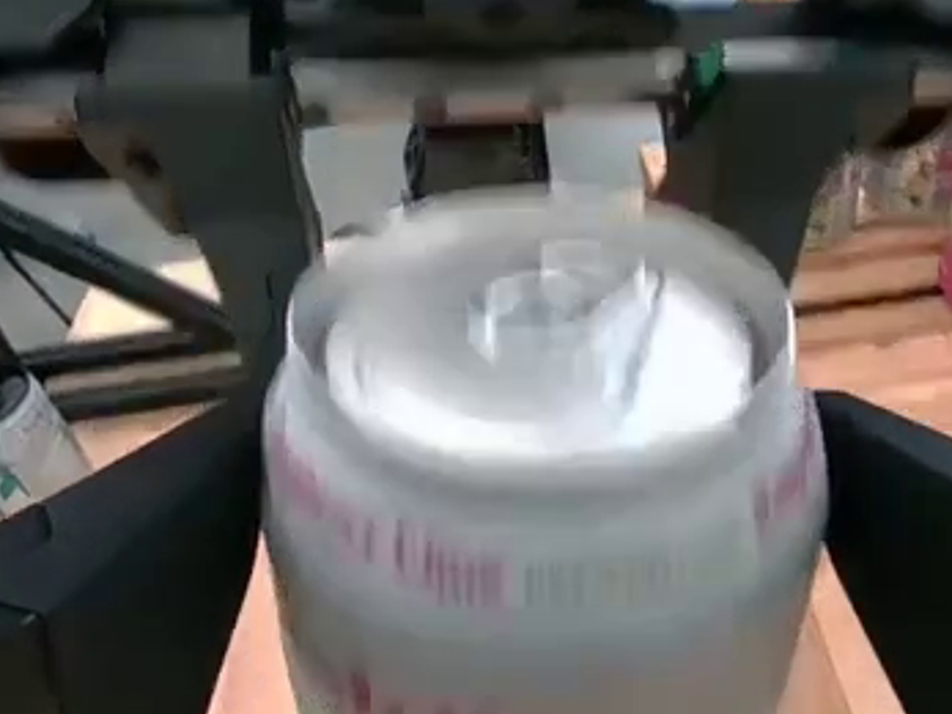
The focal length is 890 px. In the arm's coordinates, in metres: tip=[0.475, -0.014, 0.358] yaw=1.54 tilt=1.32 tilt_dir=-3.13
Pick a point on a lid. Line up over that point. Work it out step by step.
Lid: pixel (544, 333)
Spot straight below the gripper: (547, 420)
Error right in the image ≈ 0.001 m
Error up in the image ≈ -0.003 m
Image right, in the arm's axes = (cos(yaw), sin(yaw)) = (cos(1.54), sin(1.54)) = (0.031, 1.000)
Image up, in the arm's axes = (-sin(yaw), cos(yaw)) = (-1.000, 0.031)
Move = error right × image right + error up × image up = 0.001 × (0.031, 1.000) + (-0.003) × (-1.000, 0.031) = (0.003, 0.001) m
New position = tip + move = (0.475, -0.014) + (0.003, 0.001) = (0.478, -0.013) m
Length of the move = √(0.003² + 0.001²) = 0.003 m
Lined up to begin with (within 0.02 m)? 0.003 < 0.02, so yes
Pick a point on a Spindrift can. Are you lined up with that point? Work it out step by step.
Spindrift can: pixel (544, 440)
Spot straight below the gripper: (547, 420)
Error right in the image ≈ 0.000 m
Error up in the image ≈ -0.019 m
Image right, in the arm's axes = (cos(yaw), sin(yaw)) = (cos(1.54), sin(1.54)) = (0.031, 1.000)
Image up, in the arm's axes = (-sin(yaw), cos(yaw)) = (-1.000, 0.031)
Move = error right × image right + error up × image up = 0.000 × (0.031, 1.000) + (-0.019) × (-1.000, 0.031) = (0.019, -0.001) m
New position = tip + move = (0.475, -0.014) + (0.019, -0.001) = (0.494, -0.015) m
Length of the move = √(0.019² + (-0.001)²) = 0.019 m
Lined up (within 0.02 m)? 0.019 < 0.02, so yes
